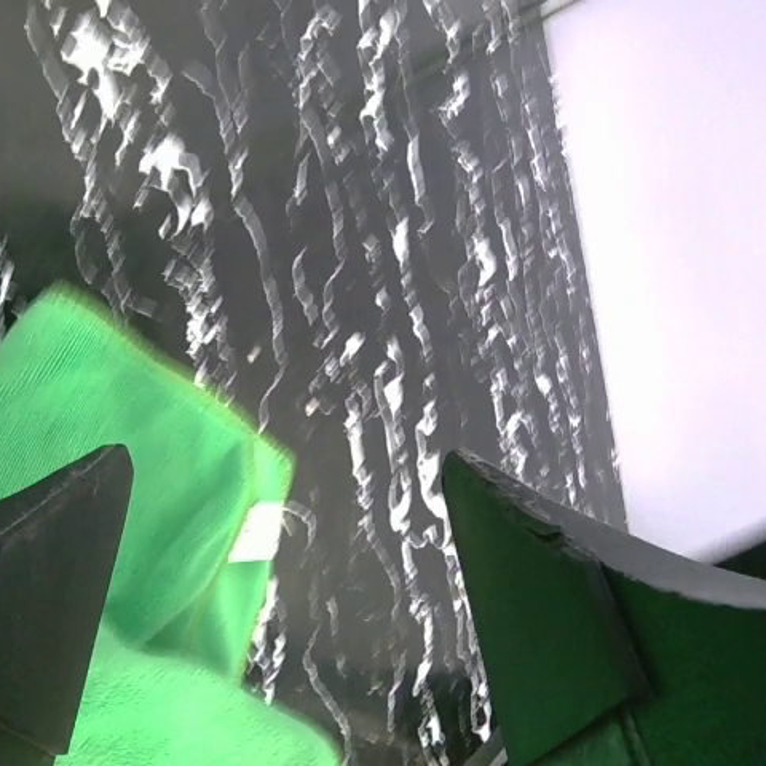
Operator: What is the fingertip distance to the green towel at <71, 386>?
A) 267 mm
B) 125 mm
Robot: B
